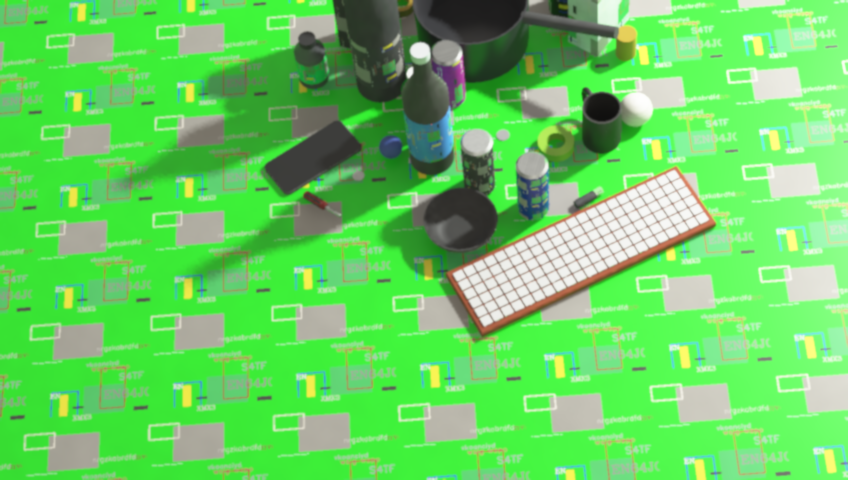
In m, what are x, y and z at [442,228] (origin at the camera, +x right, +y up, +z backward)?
(0.031, 0.019, -3.357)

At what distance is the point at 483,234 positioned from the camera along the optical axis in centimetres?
334.2

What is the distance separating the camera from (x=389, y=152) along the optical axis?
3.41m

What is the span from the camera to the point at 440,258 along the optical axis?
3332mm

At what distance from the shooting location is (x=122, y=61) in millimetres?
3589

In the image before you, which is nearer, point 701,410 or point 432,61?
point 701,410

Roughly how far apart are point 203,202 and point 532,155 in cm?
57.4

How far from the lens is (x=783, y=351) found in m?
3.20

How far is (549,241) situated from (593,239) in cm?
7.2

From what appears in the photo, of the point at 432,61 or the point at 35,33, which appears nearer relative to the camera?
the point at 432,61

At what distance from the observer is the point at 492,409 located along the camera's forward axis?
10.438 feet

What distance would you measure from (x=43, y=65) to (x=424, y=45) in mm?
791

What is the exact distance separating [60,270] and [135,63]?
433 millimetres

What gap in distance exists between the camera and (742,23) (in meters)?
3.54

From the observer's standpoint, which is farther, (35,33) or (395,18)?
(35,33)

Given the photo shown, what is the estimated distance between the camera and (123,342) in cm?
329.0

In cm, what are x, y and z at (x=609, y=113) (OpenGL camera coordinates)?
(31.3, 21.4, -342.0)
